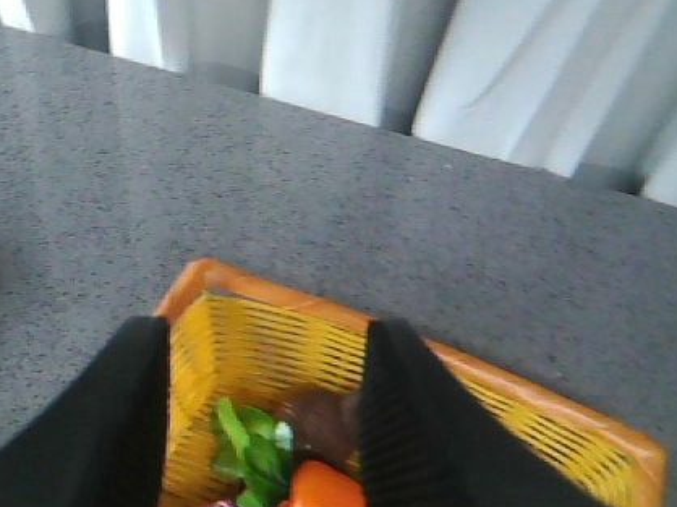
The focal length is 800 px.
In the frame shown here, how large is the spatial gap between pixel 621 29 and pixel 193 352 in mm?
341

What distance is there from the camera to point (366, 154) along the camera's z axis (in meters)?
0.63

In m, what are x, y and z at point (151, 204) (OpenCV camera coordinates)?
(-0.137, -0.035, 0.574)

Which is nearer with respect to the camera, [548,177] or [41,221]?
[41,221]

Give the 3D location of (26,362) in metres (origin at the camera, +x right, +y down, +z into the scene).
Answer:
(-0.197, 0.069, 0.499)

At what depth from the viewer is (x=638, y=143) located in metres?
0.63

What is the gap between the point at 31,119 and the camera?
23.59 inches

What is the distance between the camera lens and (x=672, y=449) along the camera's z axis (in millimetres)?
531

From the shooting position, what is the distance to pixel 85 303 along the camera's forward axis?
52.5 cm

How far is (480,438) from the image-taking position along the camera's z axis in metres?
0.08

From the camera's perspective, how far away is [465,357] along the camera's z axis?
1.538ft

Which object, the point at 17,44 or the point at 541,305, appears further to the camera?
the point at 17,44

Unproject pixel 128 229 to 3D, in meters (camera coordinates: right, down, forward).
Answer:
(-0.150, -0.017, 0.560)

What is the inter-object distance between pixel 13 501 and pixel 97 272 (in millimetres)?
488

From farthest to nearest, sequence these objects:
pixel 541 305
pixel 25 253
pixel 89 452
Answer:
pixel 541 305 → pixel 25 253 → pixel 89 452

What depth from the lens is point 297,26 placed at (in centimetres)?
58.1

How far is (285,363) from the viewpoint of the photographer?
490mm

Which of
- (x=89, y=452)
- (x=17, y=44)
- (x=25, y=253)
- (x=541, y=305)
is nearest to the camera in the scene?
(x=89, y=452)

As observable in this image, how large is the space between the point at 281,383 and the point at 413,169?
21.5 cm

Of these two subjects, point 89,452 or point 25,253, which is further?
point 25,253

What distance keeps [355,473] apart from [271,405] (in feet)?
0.23

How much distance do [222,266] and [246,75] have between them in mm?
243

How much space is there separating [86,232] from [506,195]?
12.39 inches
